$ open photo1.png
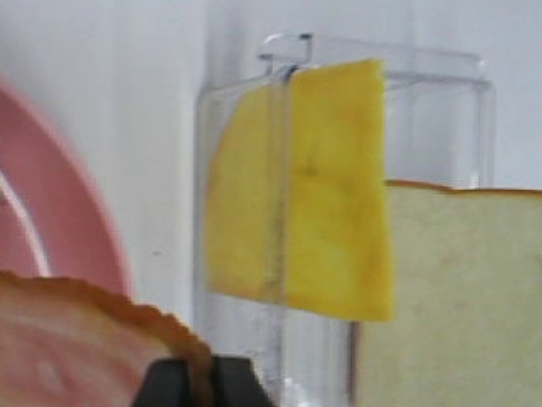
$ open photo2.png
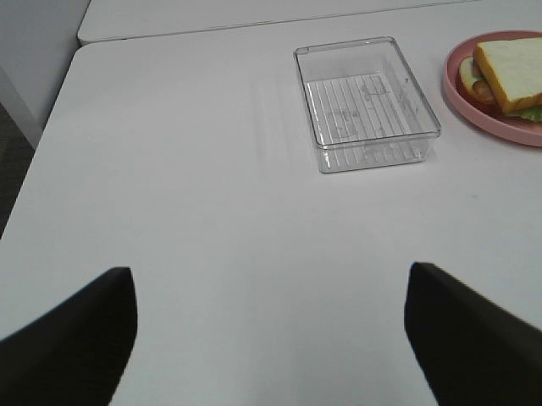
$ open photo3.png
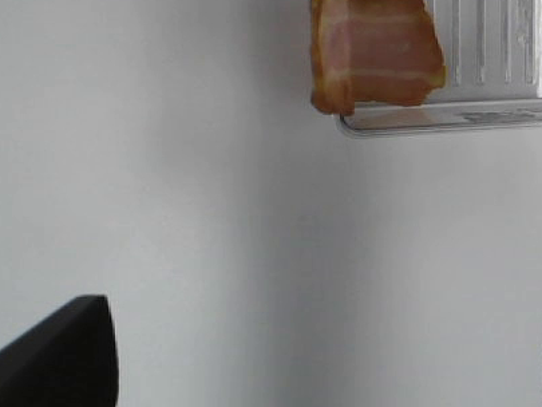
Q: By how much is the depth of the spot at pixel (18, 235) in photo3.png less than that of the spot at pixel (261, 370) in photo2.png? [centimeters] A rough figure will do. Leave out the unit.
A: 6
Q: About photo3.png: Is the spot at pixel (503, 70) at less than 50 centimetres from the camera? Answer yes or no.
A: Yes.
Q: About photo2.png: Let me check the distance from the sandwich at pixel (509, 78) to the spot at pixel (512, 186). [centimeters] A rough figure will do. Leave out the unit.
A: 13
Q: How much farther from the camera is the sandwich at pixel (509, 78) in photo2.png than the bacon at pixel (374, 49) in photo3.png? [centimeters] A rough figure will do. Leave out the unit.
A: 22
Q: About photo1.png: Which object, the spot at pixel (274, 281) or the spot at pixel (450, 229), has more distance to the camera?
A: spot at pixel (450, 229)
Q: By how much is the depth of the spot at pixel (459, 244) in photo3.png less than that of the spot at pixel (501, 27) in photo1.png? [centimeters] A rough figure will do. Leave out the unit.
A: 17
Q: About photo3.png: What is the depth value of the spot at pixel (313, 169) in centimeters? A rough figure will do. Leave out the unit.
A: 28
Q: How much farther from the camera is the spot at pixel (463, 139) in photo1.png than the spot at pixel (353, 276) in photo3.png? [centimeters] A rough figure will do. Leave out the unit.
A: 9
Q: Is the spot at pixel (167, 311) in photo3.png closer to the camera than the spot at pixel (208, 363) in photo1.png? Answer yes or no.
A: No.
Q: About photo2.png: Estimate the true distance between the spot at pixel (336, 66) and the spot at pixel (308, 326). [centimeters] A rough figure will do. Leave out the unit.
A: 36
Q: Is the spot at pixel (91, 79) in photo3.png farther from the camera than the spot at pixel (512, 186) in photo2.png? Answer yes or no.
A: No.
